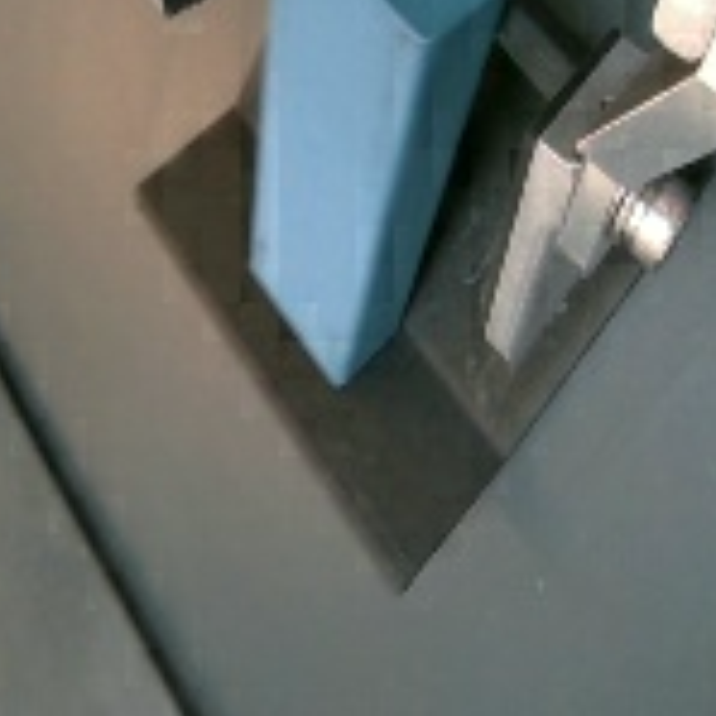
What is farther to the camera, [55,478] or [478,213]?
[55,478]

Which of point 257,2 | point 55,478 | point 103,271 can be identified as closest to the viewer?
point 257,2

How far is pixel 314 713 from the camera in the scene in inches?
10.55

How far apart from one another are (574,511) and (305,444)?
7.5 cm

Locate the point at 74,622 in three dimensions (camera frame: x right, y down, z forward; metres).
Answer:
(-0.112, 0.078, 0.294)

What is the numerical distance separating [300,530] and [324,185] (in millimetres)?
118

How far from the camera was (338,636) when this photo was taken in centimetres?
25.9

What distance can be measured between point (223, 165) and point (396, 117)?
0.107 m

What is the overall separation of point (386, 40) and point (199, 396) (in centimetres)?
16.6

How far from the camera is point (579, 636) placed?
0.218 metres

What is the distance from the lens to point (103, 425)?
0.992ft

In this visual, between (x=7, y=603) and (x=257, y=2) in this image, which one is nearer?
(x=257, y=2)

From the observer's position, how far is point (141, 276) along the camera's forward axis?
281 mm

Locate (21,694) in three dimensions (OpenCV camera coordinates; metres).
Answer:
(-0.128, 0.096, 0.285)

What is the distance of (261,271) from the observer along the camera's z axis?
217mm

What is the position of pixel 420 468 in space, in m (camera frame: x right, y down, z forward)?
(0.017, 0.022, 0.209)

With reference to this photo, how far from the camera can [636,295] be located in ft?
0.648

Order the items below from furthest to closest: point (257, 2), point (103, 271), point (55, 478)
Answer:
1. point (55, 478)
2. point (103, 271)
3. point (257, 2)

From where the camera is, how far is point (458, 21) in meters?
0.129

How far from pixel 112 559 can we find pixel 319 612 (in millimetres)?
101

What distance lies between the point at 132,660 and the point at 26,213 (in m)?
0.145

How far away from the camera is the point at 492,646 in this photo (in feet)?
0.759

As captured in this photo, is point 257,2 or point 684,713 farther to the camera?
point 257,2
